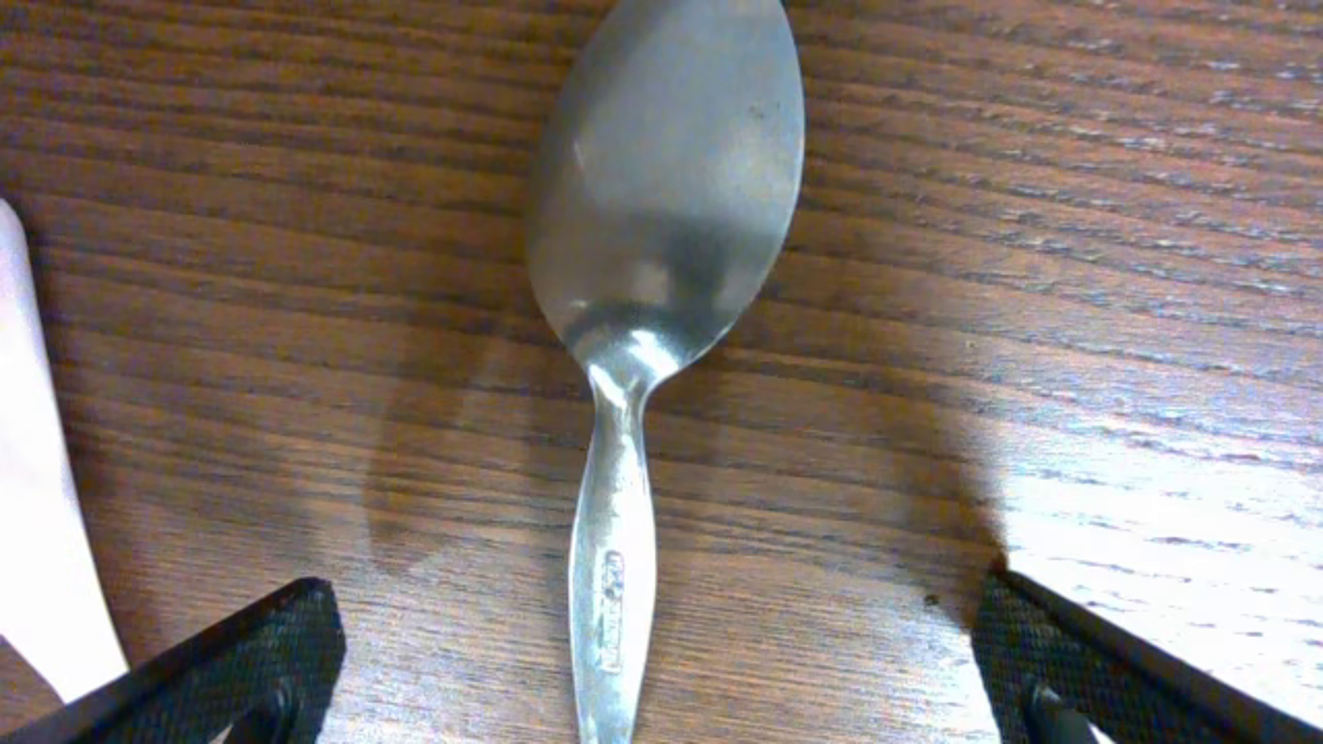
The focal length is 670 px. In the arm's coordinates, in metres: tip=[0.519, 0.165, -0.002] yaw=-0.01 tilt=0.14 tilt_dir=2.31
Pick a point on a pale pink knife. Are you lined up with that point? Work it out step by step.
Pale pink knife: pixel (56, 629)
Going straight down, the gripper lands at: (657, 611)
Gap right in the image ≈ -0.102 m
Gap up in the image ≈ -0.016 m
Image right, in the arm's axes = (cos(yaw), sin(yaw)) = (cos(-0.01), sin(-0.01)) = (1.000, -0.010)
Image up, in the arm's axes = (-sin(yaw), cos(yaw)) = (0.010, 1.000)
Move = gap right × image right + gap up × image up = -0.102 × (1.000, -0.010) + (-0.016) × (0.010, 1.000) = (-0.102, -0.015) m
Goal = tip + move = (0.519, 0.165) + (-0.102, -0.015) = (0.417, 0.150) m
Length of the move = √((-0.102)² + (-0.015)²) = 0.103 m
Lined up (within 0.02 m)? 0.103 ≥ 0.02, so no
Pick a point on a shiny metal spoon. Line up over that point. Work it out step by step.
Shiny metal spoon: pixel (668, 166)
Going straight down, the gripper lands at: (657, 611)
Gap right in the image ≈ 0.001 m
Gap up in the image ≈ 0.060 m
Image right, in the arm's axes = (cos(yaw), sin(yaw)) = (cos(-0.01), sin(-0.01)) = (1.000, -0.010)
Image up, in the arm's axes = (-sin(yaw), cos(yaw)) = (0.010, 1.000)
Move = gap right × image right + gap up × image up = 0.001 × (1.000, -0.010) + 0.060 × (0.010, 1.000) = (0.002, 0.060) m
Goal = tip + move = (0.519, 0.165) + (0.002, 0.060) = (0.521, 0.225) m
Length of the move = √(0.002² + 0.060²) = 0.060 m
Already lined up (within 0.02 m)? 0.060 ≥ 0.02, so no
